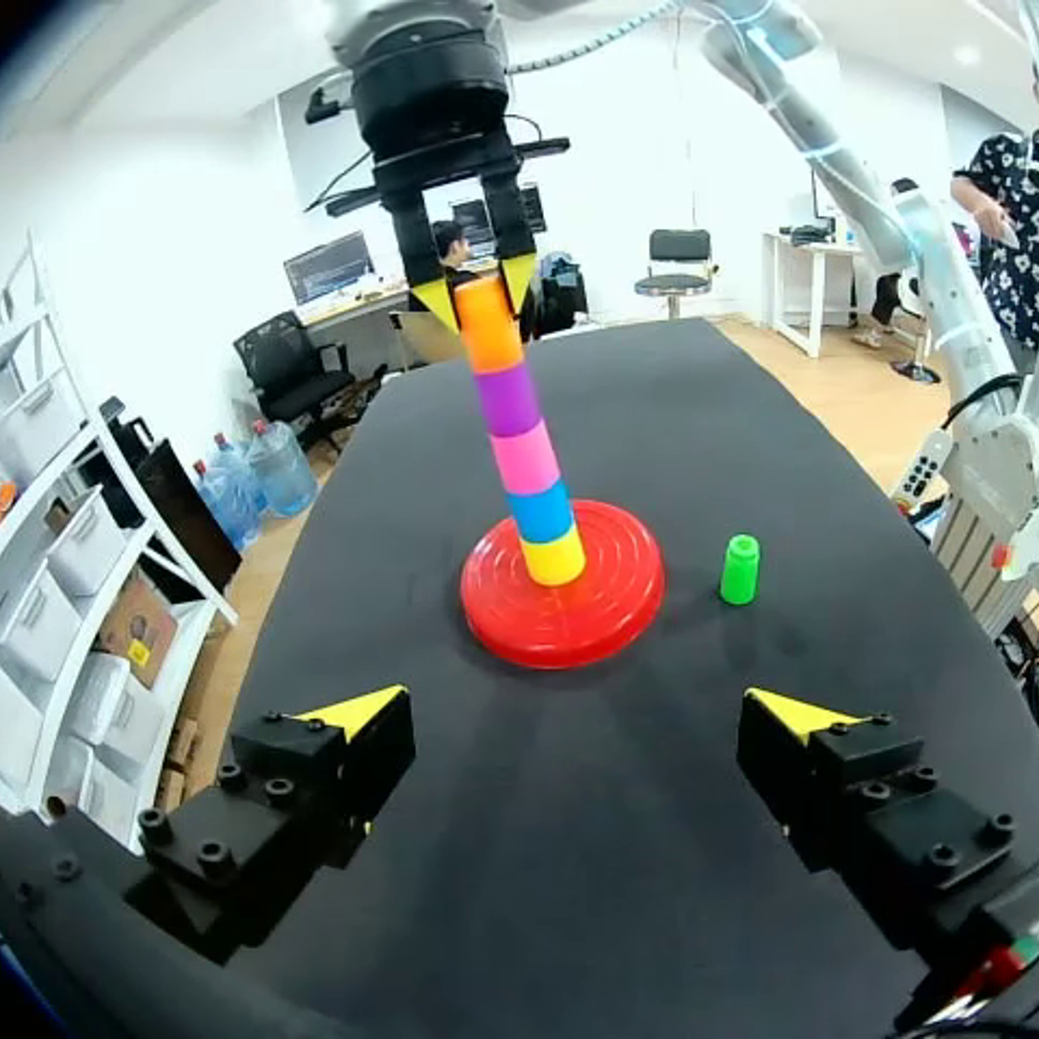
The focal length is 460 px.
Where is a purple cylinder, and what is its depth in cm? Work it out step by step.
Location: (505, 390)
Opposite edges: (484, 408), (536, 394)
Span in pixels = sqrt((536 - 484)**2 + (408 - 394)**2) = 54 px
True span ~ 3.3 cm
Depth = focal length * true span / span in pixels = 460 * 3.3 / 54 = 28.1 cm
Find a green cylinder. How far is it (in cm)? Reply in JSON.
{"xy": [741, 553], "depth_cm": 31.6}
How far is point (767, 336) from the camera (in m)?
2.888
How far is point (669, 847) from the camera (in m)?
0.219
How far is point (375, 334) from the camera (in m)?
2.881
